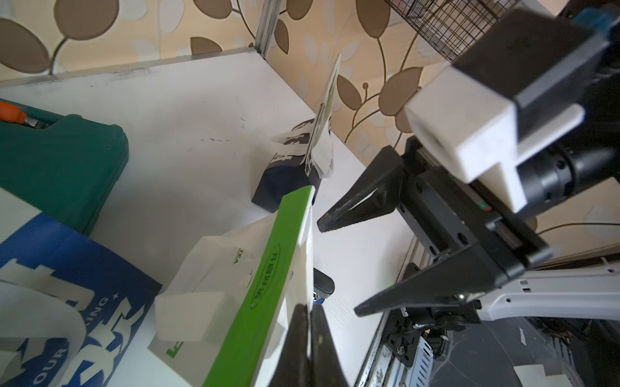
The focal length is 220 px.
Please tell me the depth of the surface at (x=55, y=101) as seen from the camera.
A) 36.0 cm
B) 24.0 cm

A) 36.0 cm

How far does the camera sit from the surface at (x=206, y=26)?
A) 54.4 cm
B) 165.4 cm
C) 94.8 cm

A) 54.4 cm

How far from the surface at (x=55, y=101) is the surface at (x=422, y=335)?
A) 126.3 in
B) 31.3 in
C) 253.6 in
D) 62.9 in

B) 31.3 in

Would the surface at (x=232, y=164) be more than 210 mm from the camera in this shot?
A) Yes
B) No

A) Yes

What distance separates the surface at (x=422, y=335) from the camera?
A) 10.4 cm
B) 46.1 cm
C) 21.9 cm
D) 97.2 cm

B) 46.1 cm

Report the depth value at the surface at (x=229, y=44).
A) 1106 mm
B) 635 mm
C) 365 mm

B) 635 mm

